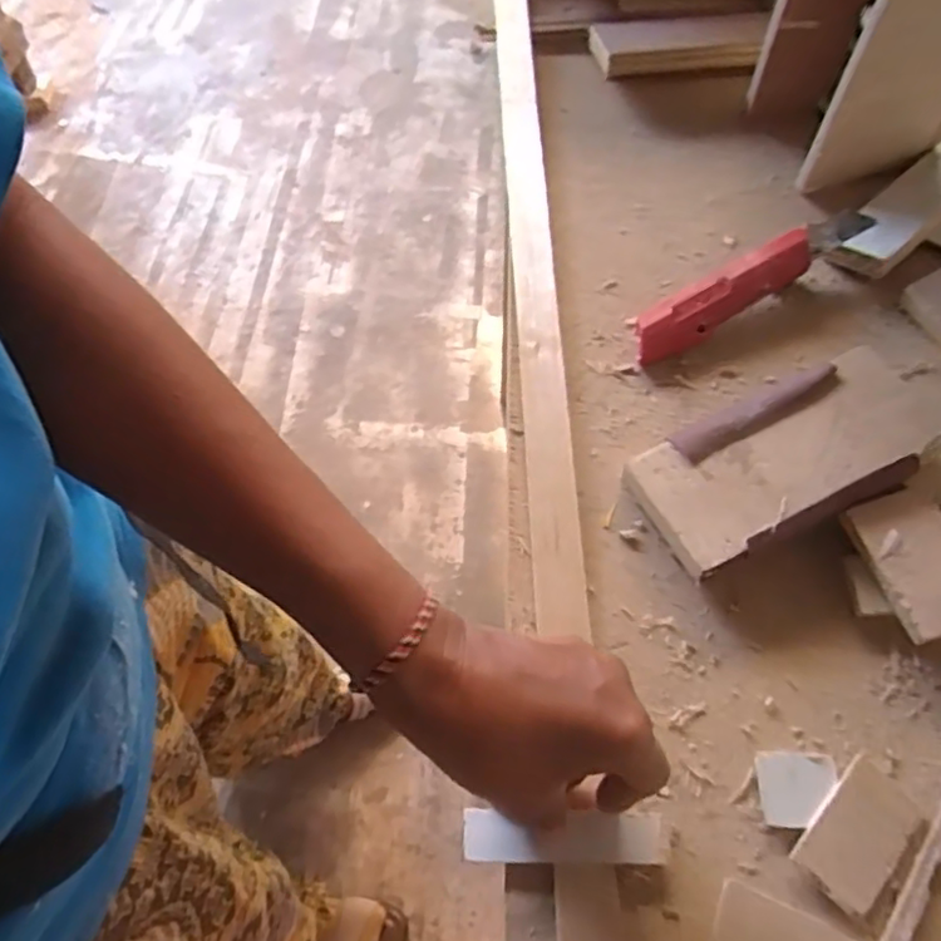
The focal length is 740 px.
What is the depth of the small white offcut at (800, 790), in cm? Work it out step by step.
Edges: (756, 781), (837, 781)
Actual size across the view ≈ 3.5 cm
Apparent size = 837 - 756 = 81 px
Depth = focal length · actual size / apparent size = 740 · 3.5 / 81 = 32.0 cm
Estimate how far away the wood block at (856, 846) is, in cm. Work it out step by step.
Edges: (895, 783), (824, 892)
Actual size across the view ≈ 5.5 cm
Apparent size = √((895 - 824)² + (892 - 783)²) = 130 px
Depth = focal length · actual size / apparent size = 740 · 5.5 / 130 = 31.3 cm
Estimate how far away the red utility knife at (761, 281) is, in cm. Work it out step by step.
Edges: (637, 358), (872, 217)
Actual size across the view ≈ 16.6 cm
Apparent size = √((872 - 637)² + (358 - 217)²) = 274 px
Depth = focal length · actual size / apparent size = 740 · 16.6 / 274 = 44.8 cm
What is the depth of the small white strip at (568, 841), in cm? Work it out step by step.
Edges: (462, 834), (667, 839)
Actual size across the view ≈ 8.6 cm
Apparent size = √((667 - 462)² + (839 - 834)²) = 205 px
Depth = focal length · actual size / apparent size = 740 · 8.6 / 205 = 31.0 cm
